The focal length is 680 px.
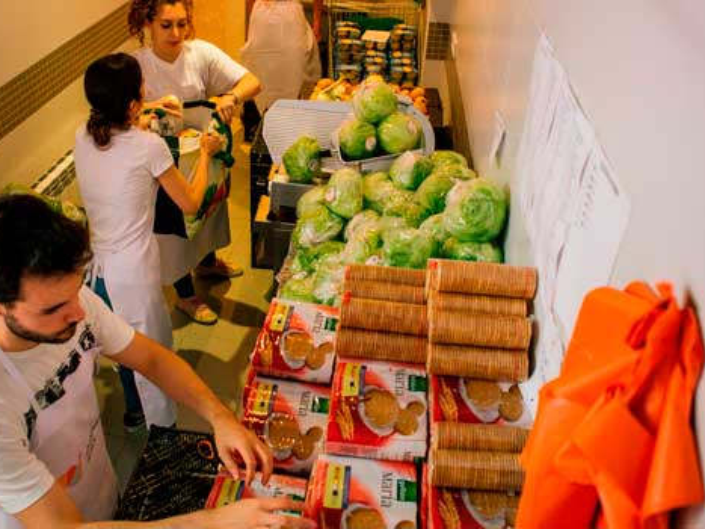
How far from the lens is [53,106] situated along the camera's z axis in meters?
4.11

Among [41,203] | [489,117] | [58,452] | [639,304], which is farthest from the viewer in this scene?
[489,117]

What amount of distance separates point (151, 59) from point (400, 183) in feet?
5.42

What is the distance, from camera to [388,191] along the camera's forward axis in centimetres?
290

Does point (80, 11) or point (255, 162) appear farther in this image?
point (80, 11)

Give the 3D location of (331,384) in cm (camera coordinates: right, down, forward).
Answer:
(-7, 39, 224)

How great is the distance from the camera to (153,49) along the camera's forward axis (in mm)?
3655

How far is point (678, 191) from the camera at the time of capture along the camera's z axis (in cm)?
114

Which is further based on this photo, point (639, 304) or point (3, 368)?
point (3, 368)

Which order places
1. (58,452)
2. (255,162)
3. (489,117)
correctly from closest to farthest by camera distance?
(58,452)
(489,117)
(255,162)

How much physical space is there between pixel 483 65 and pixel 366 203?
89 centimetres

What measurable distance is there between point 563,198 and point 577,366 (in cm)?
64

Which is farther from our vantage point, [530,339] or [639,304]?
[530,339]

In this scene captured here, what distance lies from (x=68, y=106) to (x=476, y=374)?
3.47 metres

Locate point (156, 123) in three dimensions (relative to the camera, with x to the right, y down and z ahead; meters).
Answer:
(-0.95, -0.69, 3.26)

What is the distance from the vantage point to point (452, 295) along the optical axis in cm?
198

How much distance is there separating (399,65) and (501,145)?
231 centimetres

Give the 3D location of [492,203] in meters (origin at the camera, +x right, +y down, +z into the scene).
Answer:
(0.48, -0.21, 2.39)

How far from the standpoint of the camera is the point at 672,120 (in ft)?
3.87

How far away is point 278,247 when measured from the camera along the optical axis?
11.0ft

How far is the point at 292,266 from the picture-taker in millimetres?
2891

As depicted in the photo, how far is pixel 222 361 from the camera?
12.7 feet

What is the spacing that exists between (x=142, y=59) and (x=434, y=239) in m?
2.10
